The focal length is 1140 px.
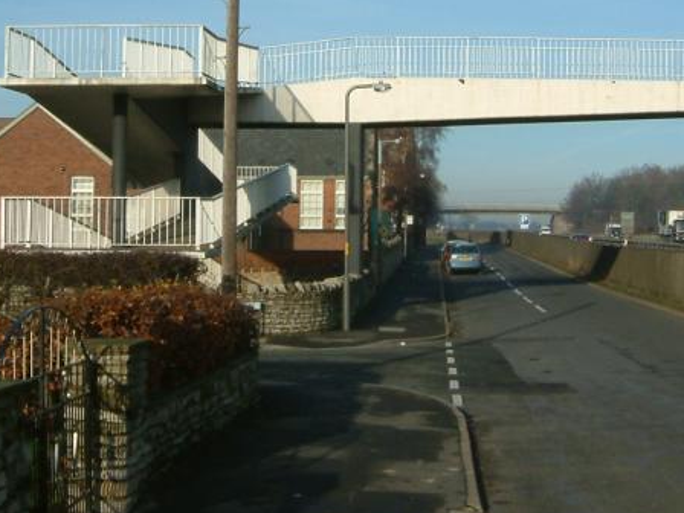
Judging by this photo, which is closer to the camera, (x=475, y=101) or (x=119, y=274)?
(x=119, y=274)

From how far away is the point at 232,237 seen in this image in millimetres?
22571

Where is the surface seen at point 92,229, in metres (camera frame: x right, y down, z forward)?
(-6.03, -0.66, 27.93)

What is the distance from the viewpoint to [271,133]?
65.1 metres

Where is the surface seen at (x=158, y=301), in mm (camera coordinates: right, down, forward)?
(-1741, 423, 10948)

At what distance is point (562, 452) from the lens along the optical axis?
477 inches

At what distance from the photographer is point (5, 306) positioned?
18.4 meters

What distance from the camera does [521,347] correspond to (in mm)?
25294

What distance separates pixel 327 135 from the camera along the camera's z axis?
64177mm

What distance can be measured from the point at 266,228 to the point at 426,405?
131 feet

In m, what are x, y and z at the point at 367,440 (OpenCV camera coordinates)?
(0.28, 2.00, 12.51)

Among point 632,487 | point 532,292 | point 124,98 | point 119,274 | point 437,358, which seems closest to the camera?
point 632,487

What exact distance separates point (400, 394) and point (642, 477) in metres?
6.41

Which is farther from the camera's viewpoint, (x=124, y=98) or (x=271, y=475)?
(x=124, y=98)

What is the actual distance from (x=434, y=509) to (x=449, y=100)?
78.6 feet

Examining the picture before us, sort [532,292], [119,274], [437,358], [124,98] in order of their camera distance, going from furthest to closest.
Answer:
[532,292], [124,98], [437,358], [119,274]

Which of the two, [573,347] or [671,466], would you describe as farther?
[573,347]

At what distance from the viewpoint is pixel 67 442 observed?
8181 millimetres

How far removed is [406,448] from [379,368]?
30.9 feet

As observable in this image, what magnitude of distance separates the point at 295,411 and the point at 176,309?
3737 mm

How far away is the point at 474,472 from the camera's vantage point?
35.5 ft

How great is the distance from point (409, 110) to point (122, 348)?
24.2m

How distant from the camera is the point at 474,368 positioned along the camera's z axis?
21.3m
